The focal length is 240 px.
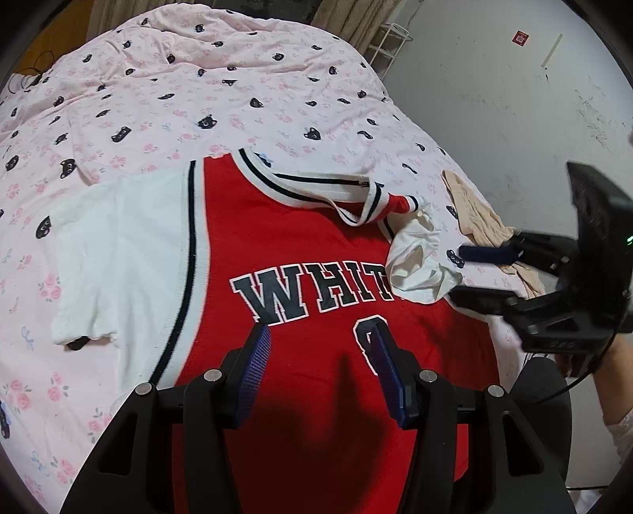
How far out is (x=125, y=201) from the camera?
0.517 ft

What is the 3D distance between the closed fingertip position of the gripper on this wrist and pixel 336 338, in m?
0.040

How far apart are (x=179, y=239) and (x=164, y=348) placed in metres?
0.084

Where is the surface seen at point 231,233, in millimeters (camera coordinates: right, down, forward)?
(-67, -27, 180)

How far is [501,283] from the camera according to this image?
0.309m

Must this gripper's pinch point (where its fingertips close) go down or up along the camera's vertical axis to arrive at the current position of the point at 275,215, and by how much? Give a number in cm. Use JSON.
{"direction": "up", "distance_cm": 8.0}

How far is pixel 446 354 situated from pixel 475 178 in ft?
4.532

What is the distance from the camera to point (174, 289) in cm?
14.2

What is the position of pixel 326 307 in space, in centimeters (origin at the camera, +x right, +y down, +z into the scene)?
(0.6, 2.8, 17.3)

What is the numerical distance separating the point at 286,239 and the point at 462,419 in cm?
17.2

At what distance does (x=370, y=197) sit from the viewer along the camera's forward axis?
0.200 m

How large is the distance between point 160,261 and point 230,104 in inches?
12.29

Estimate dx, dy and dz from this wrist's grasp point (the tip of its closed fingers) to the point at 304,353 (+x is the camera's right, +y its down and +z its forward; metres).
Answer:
(-0.008, 0.020, 0.020)

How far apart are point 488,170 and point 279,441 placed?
151.0 cm

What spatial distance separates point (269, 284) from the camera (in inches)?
6.47

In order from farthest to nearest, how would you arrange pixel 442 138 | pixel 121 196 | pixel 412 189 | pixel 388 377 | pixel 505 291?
pixel 442 138
pixel 412 189
pixel 121 196
pixel 505 291
pixel 388 377

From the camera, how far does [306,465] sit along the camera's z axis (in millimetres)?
107

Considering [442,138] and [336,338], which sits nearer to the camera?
[336,338]

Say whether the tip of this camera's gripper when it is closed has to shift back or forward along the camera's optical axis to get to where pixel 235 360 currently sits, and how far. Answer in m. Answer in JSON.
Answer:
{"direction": "back", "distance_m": 0.044}

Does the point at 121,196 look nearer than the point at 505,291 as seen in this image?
No

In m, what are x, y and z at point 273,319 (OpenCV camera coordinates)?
(-0.028, 0.034, 0.155)

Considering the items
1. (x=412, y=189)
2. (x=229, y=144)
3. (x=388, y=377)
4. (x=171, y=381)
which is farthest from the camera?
(x=412, y=189)

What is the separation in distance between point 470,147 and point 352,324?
149.4 centimetres

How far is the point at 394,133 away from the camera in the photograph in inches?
19.03

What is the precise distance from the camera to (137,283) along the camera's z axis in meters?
0.137

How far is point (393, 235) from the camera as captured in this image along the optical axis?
264 millimetres

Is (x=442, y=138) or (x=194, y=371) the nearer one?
(x=194, y=371)
